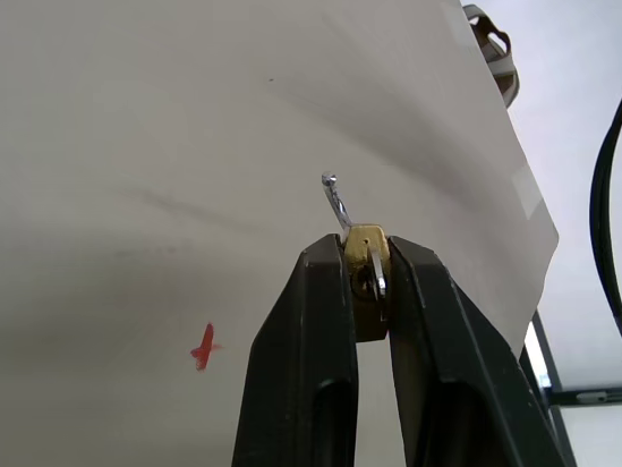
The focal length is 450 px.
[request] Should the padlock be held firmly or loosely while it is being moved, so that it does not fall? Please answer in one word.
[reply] Firmly
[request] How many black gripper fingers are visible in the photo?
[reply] Two black gripper fingers are visible.
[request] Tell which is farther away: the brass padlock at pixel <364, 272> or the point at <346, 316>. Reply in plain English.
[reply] The brass padlock at pixel <364, 272> sits farther back.
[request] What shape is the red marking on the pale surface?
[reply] A hand-drawn cross
